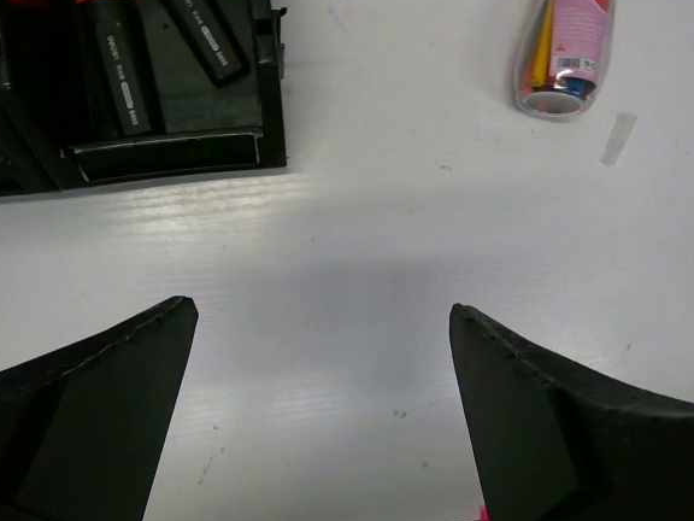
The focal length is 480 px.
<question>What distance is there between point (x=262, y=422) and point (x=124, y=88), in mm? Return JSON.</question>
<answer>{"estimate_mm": 213}</answer>
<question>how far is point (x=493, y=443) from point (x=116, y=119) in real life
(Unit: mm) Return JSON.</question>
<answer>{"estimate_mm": 255}</answer>
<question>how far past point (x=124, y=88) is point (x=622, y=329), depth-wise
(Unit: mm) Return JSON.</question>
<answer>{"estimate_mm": 66}</answer>
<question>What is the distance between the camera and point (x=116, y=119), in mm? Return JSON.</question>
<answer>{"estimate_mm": 263}</answer>
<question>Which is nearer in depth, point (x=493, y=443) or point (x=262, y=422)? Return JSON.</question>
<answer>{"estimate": "point (x=493, y=443)"}</answer>
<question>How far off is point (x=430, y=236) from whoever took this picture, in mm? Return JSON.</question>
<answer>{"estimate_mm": 301}</answer>
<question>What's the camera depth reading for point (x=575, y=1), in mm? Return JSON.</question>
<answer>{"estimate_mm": 257}</answer>
